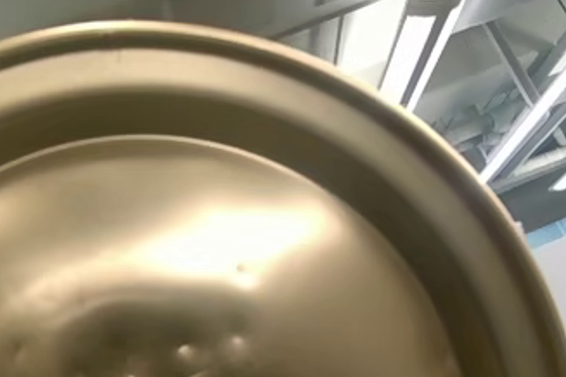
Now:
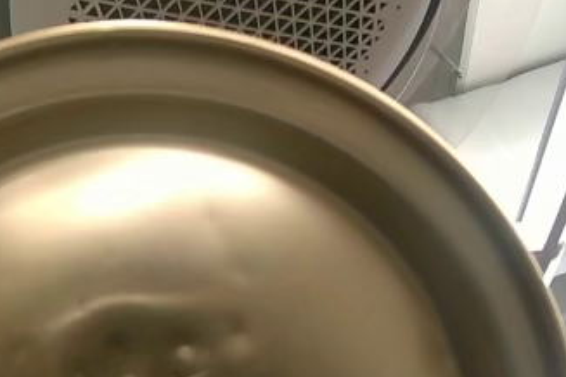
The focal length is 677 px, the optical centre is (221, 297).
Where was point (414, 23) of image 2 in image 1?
out of view
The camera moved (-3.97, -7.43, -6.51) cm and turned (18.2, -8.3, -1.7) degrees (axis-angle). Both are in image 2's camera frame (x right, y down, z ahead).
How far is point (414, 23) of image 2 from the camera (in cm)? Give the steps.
Match in image 1: out of view, so can't triangulate
Depth by eye ≈ 127.4 cm
